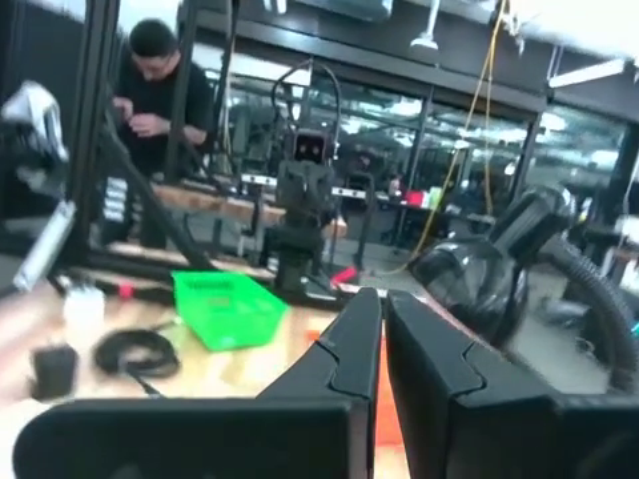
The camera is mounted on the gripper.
- If I'm looking through this camera, how far away is point 554,220 in centimetres?
- 38cm from the camera.
- Distance of point 316,36 from camera < 220cm? Return a boolean.
- false
- Depth estimate for point 631,268, please. [centimetres]
- Maybe 332cm.
- In this picture, how far from the camera is point 470,157 in centimetres?
- I'd say 410cm.
